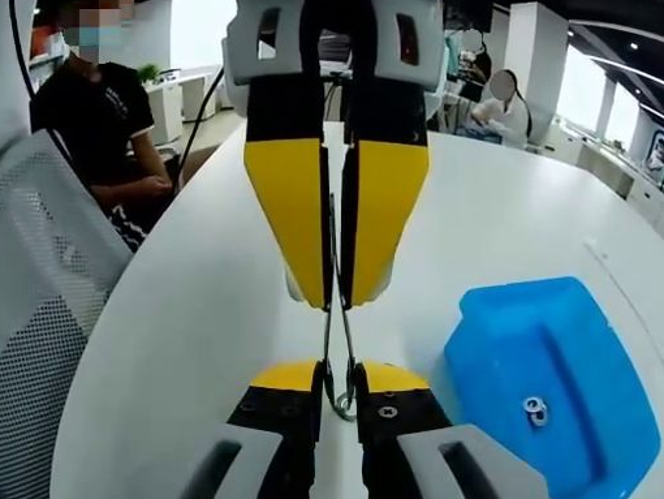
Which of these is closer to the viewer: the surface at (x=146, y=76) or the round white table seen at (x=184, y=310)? round white table seen at (x=184, y=310)
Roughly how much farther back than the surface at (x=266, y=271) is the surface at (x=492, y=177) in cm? 20.5
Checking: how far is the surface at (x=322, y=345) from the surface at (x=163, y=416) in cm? 11.4
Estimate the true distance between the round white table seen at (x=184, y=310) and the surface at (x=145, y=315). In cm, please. 3.5
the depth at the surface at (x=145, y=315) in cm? 17.2
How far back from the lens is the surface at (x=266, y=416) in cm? 6.6
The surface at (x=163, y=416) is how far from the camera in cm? 11.9
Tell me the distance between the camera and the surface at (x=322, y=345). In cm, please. 17.2
